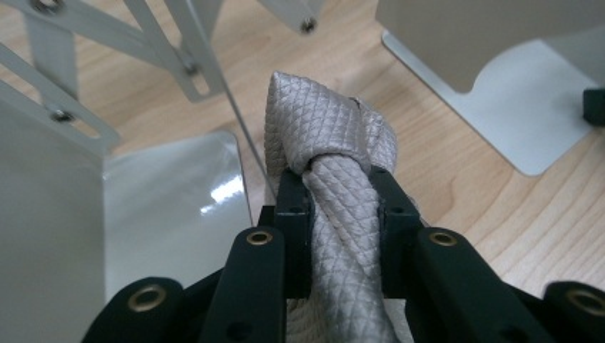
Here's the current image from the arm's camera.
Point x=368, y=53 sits 21.7 cm from the camera.
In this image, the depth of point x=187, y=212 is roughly 18.3 cm.
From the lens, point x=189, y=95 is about 17.9 cm away.
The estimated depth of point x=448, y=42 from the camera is 16.5 cm.
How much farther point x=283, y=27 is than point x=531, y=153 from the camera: 4.0 cm.
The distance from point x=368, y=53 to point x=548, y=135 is 12.5 cm.
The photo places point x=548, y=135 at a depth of 19.2 cm.
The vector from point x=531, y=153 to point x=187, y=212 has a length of 21.1 cm.
